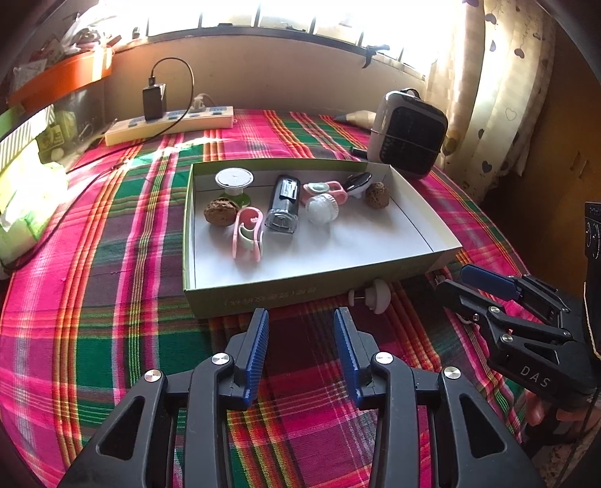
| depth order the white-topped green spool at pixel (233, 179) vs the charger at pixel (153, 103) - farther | The charger. |
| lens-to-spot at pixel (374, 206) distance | 255 mm. |
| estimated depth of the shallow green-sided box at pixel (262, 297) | 137 mm. |
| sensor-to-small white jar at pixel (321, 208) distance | 206 mm. |
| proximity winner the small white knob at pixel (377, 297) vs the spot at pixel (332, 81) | The small white knob at pixel (377, 297). |
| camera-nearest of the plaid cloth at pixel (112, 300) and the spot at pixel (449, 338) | The plaid cloth at pixel (112, 300). |
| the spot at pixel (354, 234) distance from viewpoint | 223 mm. |
